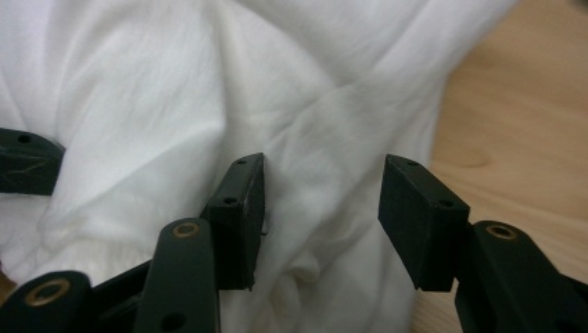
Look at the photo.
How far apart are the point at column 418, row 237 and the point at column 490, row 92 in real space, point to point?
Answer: 12.7 cm
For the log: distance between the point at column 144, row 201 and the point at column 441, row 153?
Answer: 12.3 cm
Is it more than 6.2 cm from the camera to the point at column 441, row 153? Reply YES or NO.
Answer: YES
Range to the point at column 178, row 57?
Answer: 9.7 cm
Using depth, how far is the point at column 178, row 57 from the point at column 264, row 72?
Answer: 2.8 cm
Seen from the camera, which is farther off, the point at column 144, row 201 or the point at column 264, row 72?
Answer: The point at column 264, row 72
